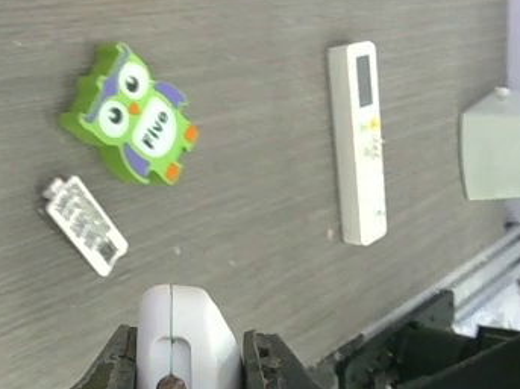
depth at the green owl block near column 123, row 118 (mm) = 326
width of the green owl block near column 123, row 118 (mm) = 67
